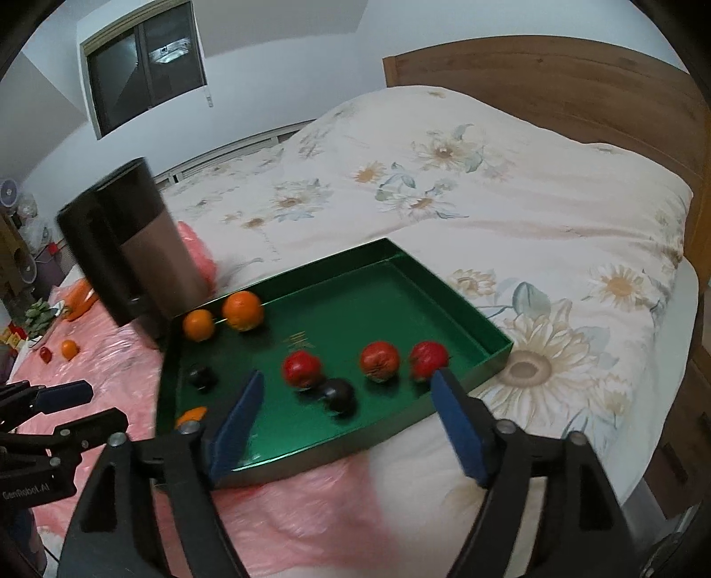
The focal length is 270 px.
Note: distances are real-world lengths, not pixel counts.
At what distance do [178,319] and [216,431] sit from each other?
281 mm

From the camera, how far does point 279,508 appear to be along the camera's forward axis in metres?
0.142

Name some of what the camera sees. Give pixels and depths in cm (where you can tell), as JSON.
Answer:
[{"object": "green tray", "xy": [441, 287], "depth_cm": 26.1}, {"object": "floral quilt", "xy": [489, 200], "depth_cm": 41.1}, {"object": "tall dark cylinder", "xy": [129, 245], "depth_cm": 22.9}, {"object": "red fruit", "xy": [45, 354]}]

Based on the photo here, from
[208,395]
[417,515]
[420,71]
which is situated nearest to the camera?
[417,515]

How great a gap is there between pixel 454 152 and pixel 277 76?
1692mm

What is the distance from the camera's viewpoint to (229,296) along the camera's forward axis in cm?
28.3

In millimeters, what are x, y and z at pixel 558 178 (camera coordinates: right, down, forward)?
(393, -223, 362)

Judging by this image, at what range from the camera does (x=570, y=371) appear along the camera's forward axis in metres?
0.168

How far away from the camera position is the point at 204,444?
0.211 feet

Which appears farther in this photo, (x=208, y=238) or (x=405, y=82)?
(x=405, y=82)

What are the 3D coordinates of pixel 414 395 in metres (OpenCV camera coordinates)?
(0.053, 0.077, 0.203)

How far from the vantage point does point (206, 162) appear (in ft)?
5.316

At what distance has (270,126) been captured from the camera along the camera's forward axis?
164.1cm

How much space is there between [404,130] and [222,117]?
61.60 inches

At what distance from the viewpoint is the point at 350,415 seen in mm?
199

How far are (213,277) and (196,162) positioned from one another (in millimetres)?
1758

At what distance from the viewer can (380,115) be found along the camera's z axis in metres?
0.692

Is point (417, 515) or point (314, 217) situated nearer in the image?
point (417, 515)
